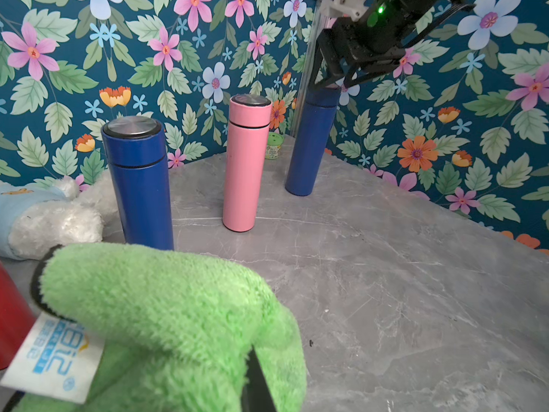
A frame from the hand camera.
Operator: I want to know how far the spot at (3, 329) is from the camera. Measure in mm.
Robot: 214
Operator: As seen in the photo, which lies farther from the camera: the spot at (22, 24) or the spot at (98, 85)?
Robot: spot at (98, 85)
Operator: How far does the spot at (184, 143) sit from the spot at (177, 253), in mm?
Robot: 630
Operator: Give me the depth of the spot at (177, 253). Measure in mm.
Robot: 71
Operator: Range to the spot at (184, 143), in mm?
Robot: 638
